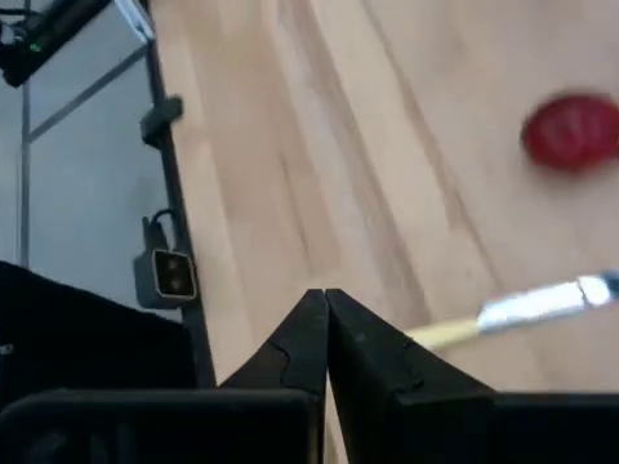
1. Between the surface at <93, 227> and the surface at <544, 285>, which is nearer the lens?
the surface at <544, 285>
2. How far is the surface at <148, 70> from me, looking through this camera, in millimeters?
485 mm
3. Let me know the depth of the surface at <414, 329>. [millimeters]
290 mm
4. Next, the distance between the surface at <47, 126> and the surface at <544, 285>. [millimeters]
2646 mm
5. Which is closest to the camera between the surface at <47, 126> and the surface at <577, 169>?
the surface at <577, 169>
